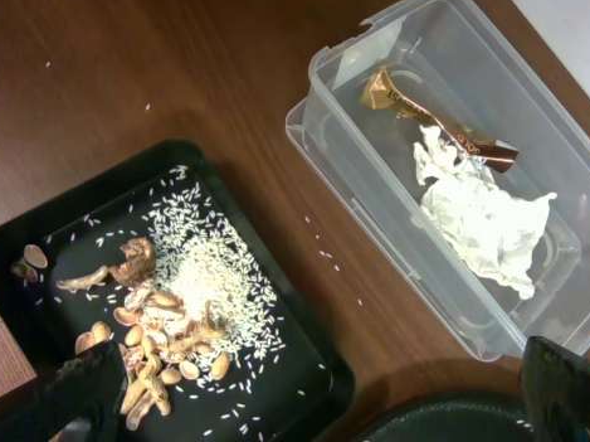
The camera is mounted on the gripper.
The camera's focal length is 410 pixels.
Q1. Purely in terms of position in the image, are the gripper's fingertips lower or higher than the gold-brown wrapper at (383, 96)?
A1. lower

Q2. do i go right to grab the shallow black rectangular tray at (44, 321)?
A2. no

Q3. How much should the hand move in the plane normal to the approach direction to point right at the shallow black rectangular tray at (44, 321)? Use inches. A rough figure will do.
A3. left by 9 inches / down by 6 inches

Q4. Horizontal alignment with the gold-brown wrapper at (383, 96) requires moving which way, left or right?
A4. right

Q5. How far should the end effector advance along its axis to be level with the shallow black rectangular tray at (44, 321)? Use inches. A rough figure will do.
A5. 7 inches

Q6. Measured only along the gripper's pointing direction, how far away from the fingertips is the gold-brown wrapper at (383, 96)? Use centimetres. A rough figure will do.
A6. 36 centimetres

